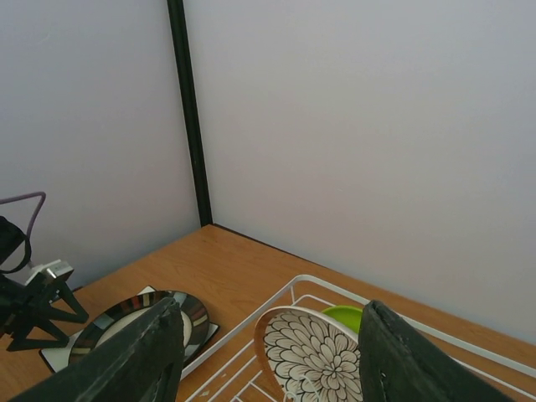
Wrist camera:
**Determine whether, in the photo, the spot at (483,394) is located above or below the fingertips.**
below

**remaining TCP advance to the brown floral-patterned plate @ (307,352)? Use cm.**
19.6

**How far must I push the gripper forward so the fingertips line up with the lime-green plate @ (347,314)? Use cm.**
24.5

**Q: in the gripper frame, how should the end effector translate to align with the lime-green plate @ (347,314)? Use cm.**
10.0 to the right, 26.3 down

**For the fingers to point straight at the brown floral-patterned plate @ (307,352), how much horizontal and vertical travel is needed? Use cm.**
4.4 to the right, 27.5 down

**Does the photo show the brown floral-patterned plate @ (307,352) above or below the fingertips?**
below

